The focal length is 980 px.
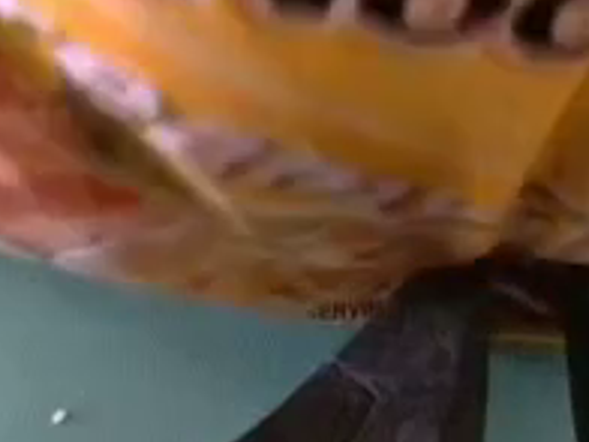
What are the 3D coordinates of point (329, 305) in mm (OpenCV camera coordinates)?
(4, 8, 96)

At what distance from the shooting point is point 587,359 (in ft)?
0.298

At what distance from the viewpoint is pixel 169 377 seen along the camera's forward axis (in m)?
0.102

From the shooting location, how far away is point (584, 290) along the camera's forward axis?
3.59 inches

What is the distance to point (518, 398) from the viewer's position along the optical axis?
10.8 centimetres

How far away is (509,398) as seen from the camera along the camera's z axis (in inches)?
4.24

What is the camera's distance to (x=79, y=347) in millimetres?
102

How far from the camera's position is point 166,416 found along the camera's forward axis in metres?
0.102

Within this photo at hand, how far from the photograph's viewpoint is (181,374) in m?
0.102

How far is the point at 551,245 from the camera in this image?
0.086m

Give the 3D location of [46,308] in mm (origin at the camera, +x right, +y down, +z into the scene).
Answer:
(-24, 8, 101)

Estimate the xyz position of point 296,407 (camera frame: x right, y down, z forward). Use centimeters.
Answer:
(0.0, 1.3, 7.0)
